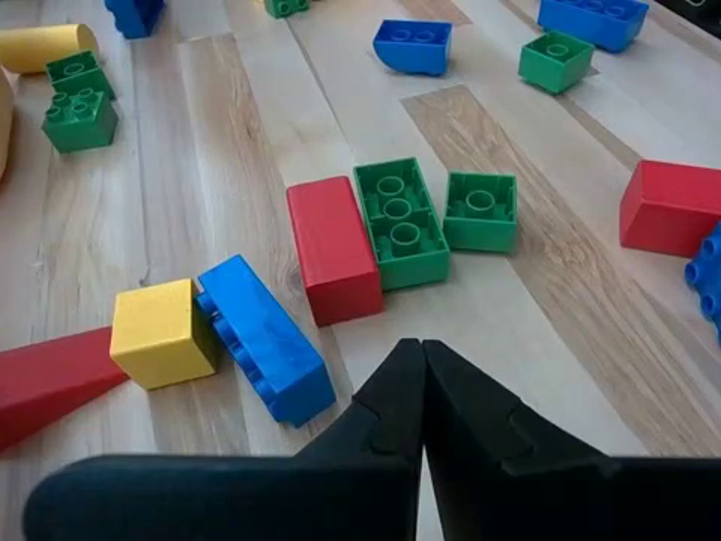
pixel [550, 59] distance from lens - 29 cm
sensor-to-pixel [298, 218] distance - 21 cm
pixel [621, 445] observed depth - 17 cm
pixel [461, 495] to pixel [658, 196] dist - 19 cm
